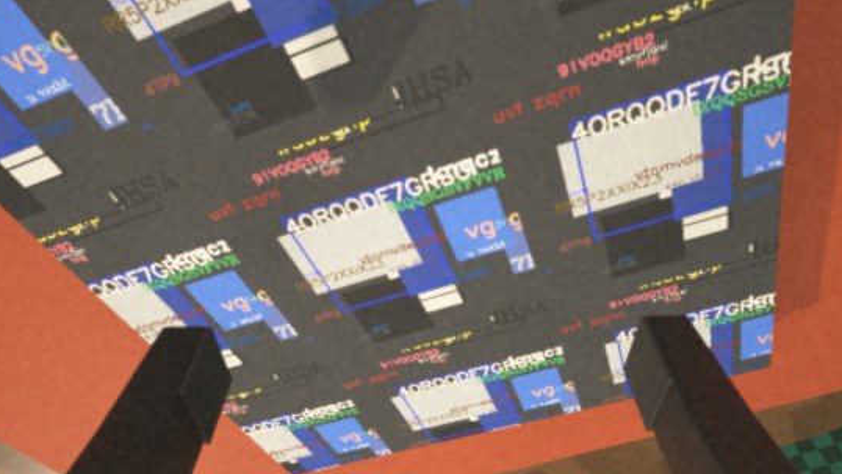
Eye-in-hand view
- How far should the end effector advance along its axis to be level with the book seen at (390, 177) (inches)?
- 1.0 inches
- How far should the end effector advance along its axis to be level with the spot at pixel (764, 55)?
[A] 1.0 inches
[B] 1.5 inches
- [A]
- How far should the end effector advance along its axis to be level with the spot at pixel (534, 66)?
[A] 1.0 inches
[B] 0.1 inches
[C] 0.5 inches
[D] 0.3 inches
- [A]
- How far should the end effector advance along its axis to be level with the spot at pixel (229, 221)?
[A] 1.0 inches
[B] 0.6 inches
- [A]
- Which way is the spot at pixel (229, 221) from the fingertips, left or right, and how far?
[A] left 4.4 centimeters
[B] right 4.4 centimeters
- [A]
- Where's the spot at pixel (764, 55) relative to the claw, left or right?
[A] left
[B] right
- [B]
